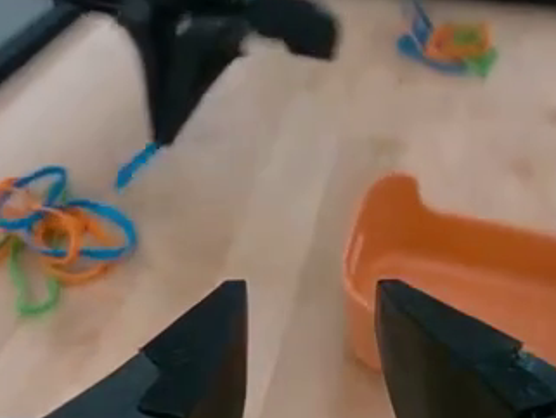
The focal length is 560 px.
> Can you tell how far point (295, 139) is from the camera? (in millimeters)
433 mm.
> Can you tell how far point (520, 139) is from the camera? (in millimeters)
437 mm.
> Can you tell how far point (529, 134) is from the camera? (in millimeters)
443 mm.
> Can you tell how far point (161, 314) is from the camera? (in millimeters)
308 mm.
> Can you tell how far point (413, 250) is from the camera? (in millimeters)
333 mm.
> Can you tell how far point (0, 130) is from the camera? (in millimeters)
433 mm.
